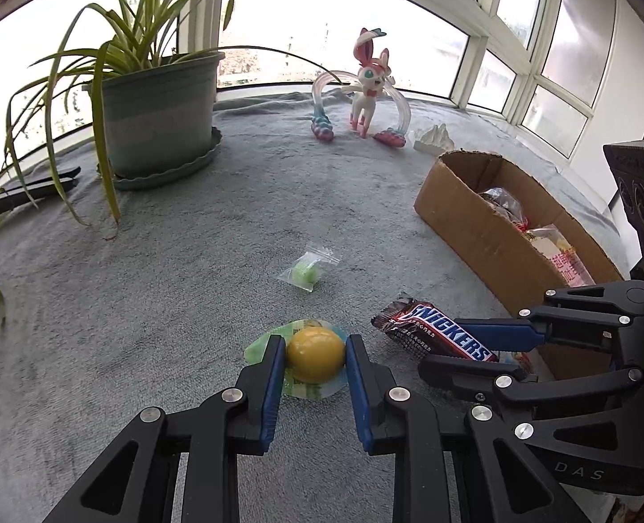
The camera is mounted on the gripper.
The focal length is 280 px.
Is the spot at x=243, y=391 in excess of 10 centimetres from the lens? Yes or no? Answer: no
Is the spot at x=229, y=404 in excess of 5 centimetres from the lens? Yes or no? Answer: yes
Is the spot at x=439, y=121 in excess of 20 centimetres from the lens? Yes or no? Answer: yes
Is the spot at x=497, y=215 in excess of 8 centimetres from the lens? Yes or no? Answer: yes
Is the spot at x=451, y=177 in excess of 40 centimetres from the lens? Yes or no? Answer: no
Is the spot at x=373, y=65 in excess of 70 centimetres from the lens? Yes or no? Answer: no
